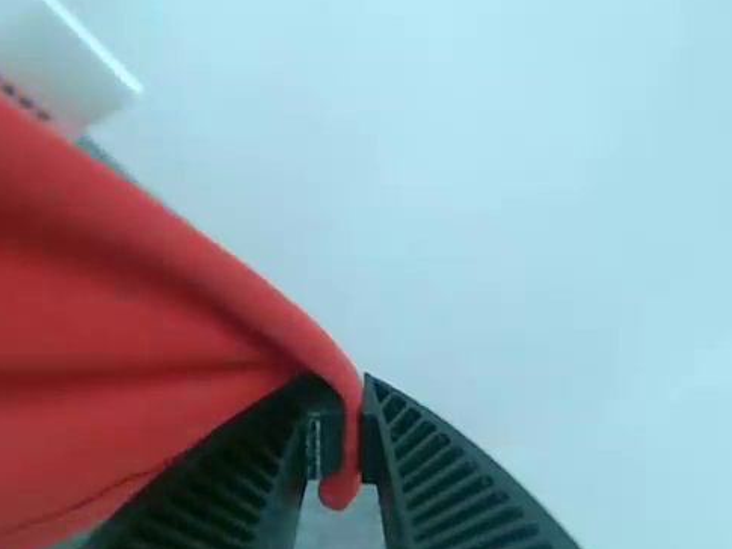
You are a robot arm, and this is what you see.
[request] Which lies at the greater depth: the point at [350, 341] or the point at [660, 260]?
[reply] The point at [350, 341].
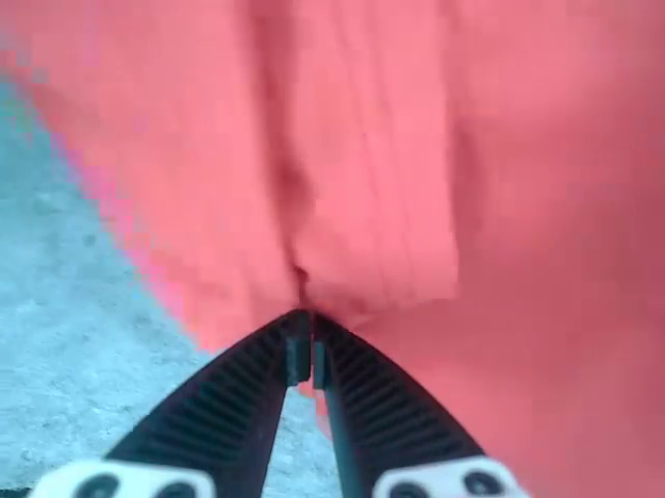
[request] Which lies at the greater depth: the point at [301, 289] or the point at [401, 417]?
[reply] The point at [301, 289].
